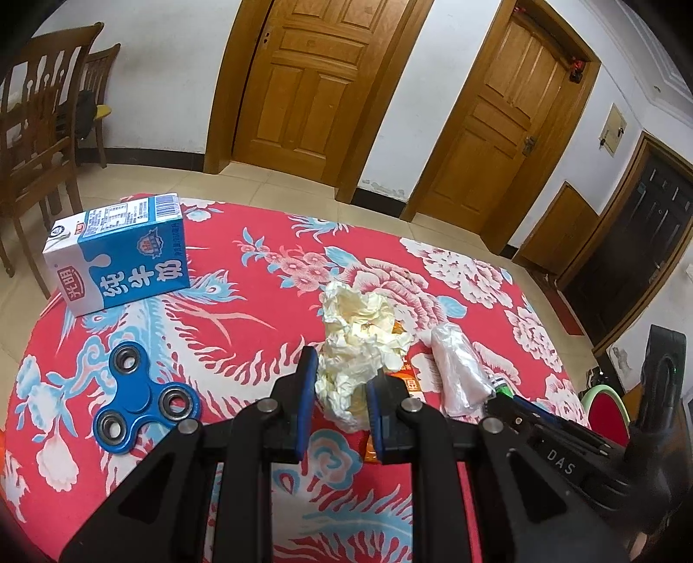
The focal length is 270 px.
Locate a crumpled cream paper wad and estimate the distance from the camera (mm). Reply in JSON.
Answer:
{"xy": [359, 341], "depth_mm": 125}

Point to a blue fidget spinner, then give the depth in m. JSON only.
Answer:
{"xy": [143, 396], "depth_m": 0.107}

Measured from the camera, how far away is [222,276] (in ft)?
0.661

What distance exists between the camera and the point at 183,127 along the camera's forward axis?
1207 millimetres

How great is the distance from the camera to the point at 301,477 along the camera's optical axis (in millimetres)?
116

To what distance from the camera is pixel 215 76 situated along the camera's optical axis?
1.014 meters

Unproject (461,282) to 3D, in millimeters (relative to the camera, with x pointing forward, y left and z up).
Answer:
(316, -150, 5)

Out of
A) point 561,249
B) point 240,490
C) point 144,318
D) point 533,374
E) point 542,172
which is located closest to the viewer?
point 240,490

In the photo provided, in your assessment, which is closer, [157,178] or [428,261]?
[428,261]

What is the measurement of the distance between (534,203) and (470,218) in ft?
1.925

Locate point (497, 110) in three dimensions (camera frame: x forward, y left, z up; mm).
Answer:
(1346, -1099, 1254)

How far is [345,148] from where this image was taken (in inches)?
62.34

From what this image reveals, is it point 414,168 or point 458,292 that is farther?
point 414,168

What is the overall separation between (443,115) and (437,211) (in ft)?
2.726

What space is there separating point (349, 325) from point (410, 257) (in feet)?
0.685

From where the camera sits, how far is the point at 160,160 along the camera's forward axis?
1323 millimetres

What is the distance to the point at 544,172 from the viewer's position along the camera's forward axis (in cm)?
143.0

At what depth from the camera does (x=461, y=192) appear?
1848 millimetres

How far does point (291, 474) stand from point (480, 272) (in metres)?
0.353

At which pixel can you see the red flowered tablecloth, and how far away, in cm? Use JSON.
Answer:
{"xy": [243, 312], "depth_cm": 18.4}
